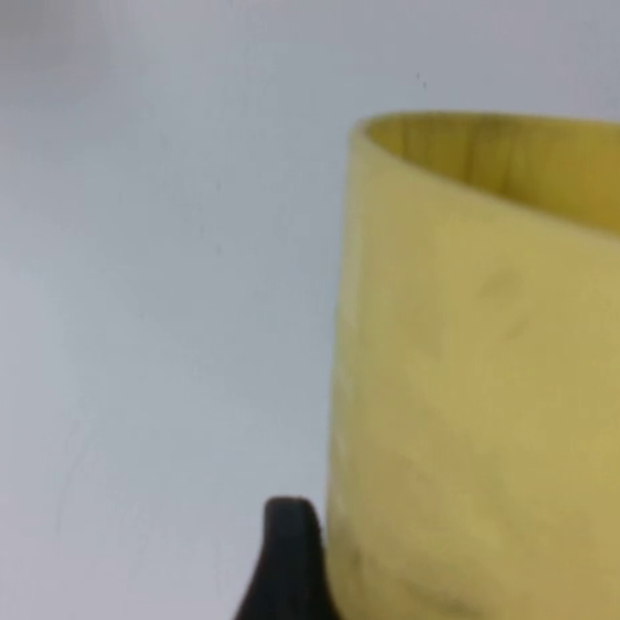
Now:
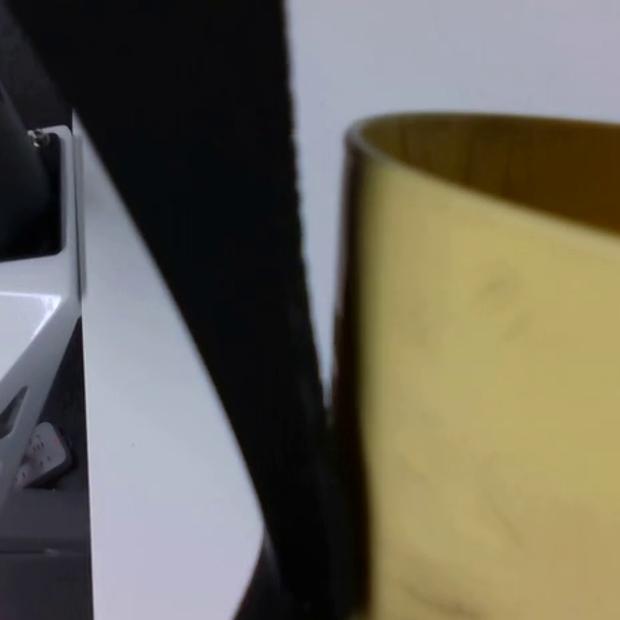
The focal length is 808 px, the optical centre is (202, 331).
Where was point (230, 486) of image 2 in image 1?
[116, 321]
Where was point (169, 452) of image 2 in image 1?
[41, 293]
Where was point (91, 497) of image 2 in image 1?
out of view
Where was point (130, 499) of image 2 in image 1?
[1, 353]
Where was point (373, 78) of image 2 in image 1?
out of view
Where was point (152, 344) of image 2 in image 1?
[4, 169]
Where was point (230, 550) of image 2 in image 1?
[124, 393]
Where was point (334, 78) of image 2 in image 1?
out of view
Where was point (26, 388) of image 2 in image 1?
out of view
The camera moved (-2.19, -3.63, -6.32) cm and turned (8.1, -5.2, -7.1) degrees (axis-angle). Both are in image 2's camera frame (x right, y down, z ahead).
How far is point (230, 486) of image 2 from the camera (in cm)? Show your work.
Same point in image 1: (116, 321)
Lens distortion: small
Corrected for the turn = (116, 321) rotated by (-8.1, 5.2, 7.1) degrees = (184, 429)
Parallax in y = 429 - 486 = -57 px
Pixels from centre = 429 - 331 = 98 px
Depth = (focal length * move down - pixels from centre * move ahead) / parallax = (808 * (-3.63) - 98 * (-6.32)) / (-57) = (-2933.04 - (-619.36)) / (-57) = -2313.68 / (-57) = 40.6 cm
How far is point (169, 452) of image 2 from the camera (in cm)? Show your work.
Same point in image 1: (41, 293)
Lens distortion: small
Corrected for the turn = (41, 293) rotated by (-8.1, 5.2, 7.1) degrees = (115, 392)
Parallax in y = 392 - 452 = -60 px
Pixels from centre = 392 - 331 = 61 px
Depth = (focal length * move down - pixels from centre * move ahead) / parallax = (808 * (-3.63) - 61 * (-6.32)) / (-60) = (-2933.04 - (-385.52)) / (-60) = -2547.52 / (-60) = 42.5 cm
